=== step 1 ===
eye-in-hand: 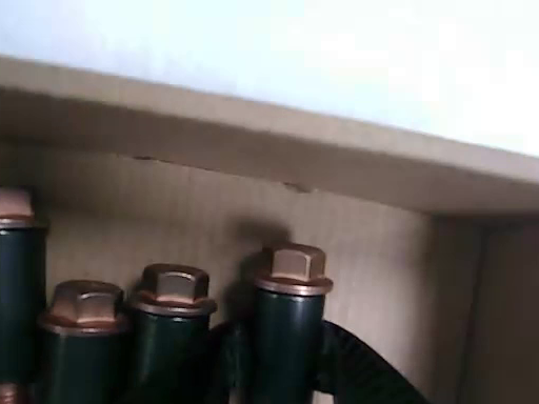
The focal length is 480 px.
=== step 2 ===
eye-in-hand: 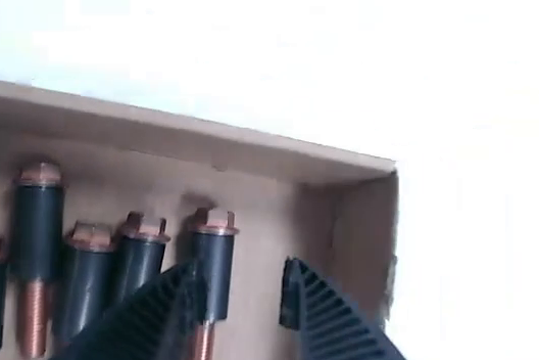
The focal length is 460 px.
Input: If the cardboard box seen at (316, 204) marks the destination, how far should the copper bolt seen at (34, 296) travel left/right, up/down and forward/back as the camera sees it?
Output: 11.2 centimetres to the right / 3.3 centimetres up / 3.0 centimetres forward
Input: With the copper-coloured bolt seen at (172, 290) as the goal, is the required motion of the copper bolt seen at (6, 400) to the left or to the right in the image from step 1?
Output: Right
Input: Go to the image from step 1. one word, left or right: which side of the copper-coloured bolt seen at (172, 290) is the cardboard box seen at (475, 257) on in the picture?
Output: Right
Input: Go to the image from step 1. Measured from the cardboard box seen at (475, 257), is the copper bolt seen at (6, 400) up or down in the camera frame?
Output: Down
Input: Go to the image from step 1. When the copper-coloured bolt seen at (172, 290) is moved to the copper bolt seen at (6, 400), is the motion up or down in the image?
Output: Down
